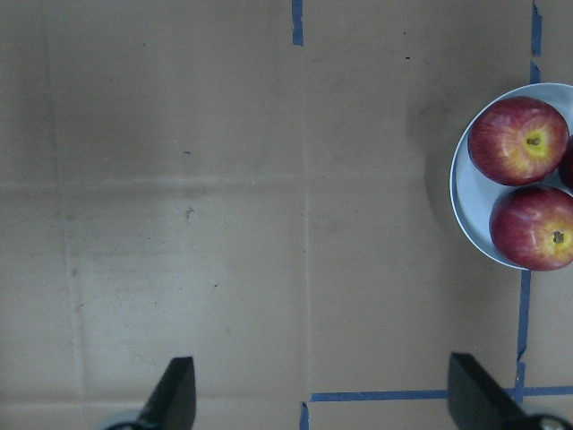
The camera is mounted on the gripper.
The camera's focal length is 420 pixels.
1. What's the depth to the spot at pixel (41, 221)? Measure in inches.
16.9 in
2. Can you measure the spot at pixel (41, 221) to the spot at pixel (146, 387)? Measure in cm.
20.7 cm
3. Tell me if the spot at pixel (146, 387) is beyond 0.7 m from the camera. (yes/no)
no
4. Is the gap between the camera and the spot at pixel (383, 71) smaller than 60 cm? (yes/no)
yes
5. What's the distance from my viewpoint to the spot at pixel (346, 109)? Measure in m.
0.414 m
